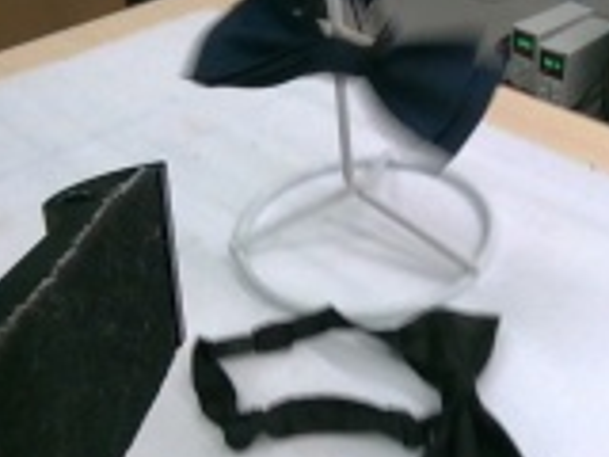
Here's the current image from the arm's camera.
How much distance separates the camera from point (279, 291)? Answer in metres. 0.41 metres.
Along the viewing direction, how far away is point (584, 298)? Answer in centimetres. 38 centimetres.
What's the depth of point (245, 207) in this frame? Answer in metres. 0.47 metres.
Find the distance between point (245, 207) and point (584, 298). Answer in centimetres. 19 centimetres.
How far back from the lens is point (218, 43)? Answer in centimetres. 32 centimetres.
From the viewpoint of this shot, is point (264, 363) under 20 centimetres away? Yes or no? No.
